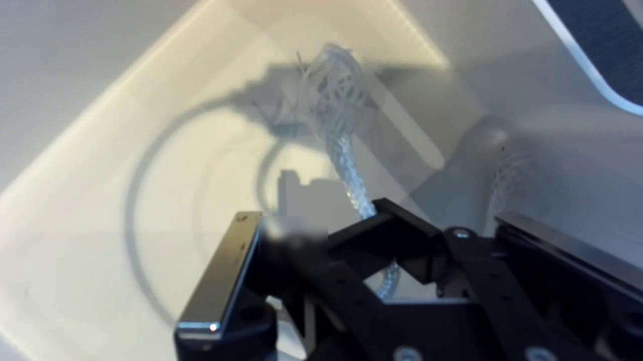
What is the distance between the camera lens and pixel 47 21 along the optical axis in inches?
6.57

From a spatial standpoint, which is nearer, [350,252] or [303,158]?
[350,252]

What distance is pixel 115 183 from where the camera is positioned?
0.239 metres

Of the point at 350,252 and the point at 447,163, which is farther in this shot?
the point at 447,163

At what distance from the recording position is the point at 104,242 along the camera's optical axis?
0.246m

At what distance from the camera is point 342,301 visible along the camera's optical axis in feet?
0.284

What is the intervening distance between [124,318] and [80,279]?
40 mm

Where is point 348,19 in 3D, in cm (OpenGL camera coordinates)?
(1.7, 9.8, -22.5)

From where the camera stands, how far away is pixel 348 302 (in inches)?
3.39

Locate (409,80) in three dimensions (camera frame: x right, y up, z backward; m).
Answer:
(0.056, 0.063, -0.233)

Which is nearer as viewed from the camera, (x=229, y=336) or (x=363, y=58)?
(x=229, y=336)

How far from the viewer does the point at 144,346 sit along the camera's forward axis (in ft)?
0.843

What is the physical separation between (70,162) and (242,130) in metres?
0.113

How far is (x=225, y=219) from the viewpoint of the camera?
0.801 ft

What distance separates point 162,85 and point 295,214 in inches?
4.59

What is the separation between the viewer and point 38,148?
0.233 m

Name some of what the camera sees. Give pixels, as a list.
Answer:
- thin white braided cord (354,180)
- frayed tuft (333,95)

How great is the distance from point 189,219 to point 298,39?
0.135 meters
